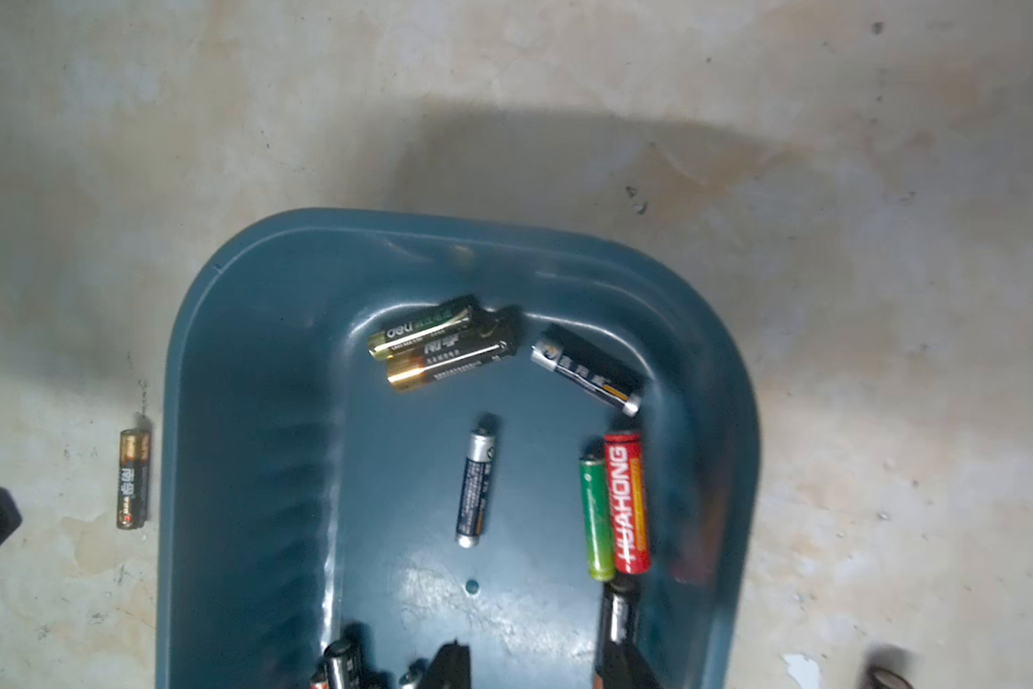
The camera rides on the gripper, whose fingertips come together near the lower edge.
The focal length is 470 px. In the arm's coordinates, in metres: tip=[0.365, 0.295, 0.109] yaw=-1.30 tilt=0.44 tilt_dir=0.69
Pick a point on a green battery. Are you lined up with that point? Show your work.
Green battery: pixel (592, 462)
Spot straight below the gripper: (570, 531)
Offset right in the picture ≈ 0.008 m
Offset up in the picture ≈ 0.027 m
Picture right, in the arm's axes = (cos(yaw), sin(yaw)) = (cos(-1.30), sin(-1.30)) = (0.267, -0.964)
Picture up, in the arm's axes = (-sin(yaw), cos(yaw)) = (0.964, 0.267)
Move = offset right × picture right + offset up × picture up = 0.008 × (0.267, -0.964) + 0.027 × (0.964, 0.267) = (0.028, -0.001) m
Target = tip + move = (0.365, 0.295) + (0.028, -0.001) = (0.393, 0.294) m
Distance to move = √(0.028² + (-0.001)²) = 0.028 m
Lined up (within 0.02 m)? 0.028 ≥ 0.02, so no
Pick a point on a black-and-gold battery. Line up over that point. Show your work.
Black-and-gold battery: pixel (132, 483)
Spot straight below the gripper: (570, 531)
Offset right in the picture ≈ -0.200 m
Offset up in the picture ≈ 0.009 m
Picture right, in the arm's axes = (cos(yaw), sin(yaw)) = (cos(-1.30), sin(-1.30)) = (0.267, -0.964)
Picture up, in the arm's axes = (-sin(yaw), cos(yaw)) = (0.964, 0.267)
Move = offset right × picture right + offset up × picture up = -0.200 × (0.267, -0.964) + 0.009 × (0.964, 0.267) = (-0.045, 0.195) m
Target = tip + move = (0.365, 0.295) + (-0.045, 0.195) = (0.320, 0.490) m
Distance to move = √((-0.045)² + 0.195²) = 0.200 m
Lined up to begin with (within 0.02 m)? 0.200 ≥ 0.02, so no
